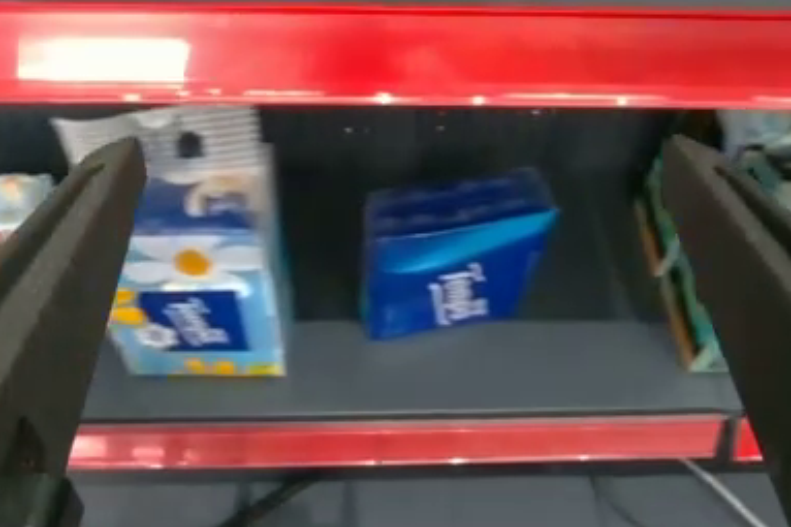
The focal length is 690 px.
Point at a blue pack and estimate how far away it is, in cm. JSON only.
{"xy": [457, 255], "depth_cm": 54.2}
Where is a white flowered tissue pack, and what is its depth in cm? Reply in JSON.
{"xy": [195, 298], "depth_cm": 50.5}
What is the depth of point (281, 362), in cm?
57.9
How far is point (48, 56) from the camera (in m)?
0.266
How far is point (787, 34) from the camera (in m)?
0.269
